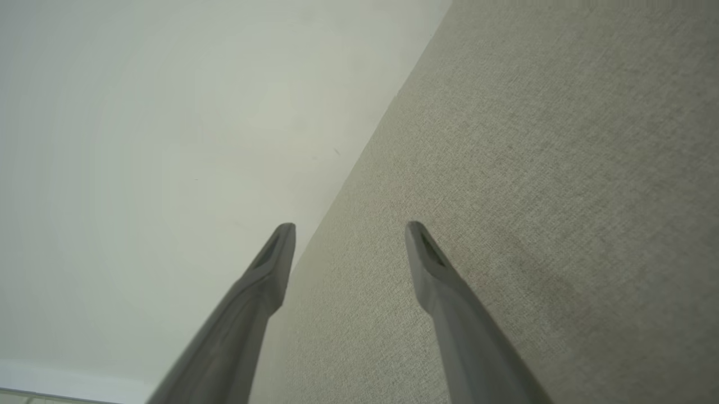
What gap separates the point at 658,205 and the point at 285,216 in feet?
2.120

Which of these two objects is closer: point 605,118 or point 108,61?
point 605,118

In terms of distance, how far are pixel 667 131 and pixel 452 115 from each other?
0.146m

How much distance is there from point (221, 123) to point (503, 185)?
0.556 m

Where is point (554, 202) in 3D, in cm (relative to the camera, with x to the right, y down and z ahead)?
(9.8, -1.1, 13.8)

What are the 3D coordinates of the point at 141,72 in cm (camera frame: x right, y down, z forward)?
(-40.3, -27.7, 47.7)

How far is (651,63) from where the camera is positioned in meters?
0.118

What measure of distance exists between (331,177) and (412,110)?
0.348 meters

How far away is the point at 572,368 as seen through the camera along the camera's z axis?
0.113m

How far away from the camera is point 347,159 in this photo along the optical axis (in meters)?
0.613

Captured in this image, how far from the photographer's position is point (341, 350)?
0.863 ft

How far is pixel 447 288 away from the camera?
0.078 metres

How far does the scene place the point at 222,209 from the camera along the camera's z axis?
2.119ft

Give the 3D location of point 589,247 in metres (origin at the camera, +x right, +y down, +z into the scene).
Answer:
(0.101, 0.010, 0.120)

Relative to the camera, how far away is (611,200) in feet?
0.388

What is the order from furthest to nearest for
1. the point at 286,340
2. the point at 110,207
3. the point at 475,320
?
the point at 110,207
the point at 286,340
the point at 475,320

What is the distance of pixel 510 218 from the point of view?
15.6 centimetres

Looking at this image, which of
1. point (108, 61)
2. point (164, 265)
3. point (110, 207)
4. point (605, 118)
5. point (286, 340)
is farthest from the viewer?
point (164, 265)

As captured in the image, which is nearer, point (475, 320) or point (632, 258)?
point (475, 320)

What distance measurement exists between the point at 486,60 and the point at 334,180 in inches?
17.76

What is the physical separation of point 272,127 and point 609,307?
580 millimetres

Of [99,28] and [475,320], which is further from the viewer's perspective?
[99,28]

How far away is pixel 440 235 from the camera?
19.8cm
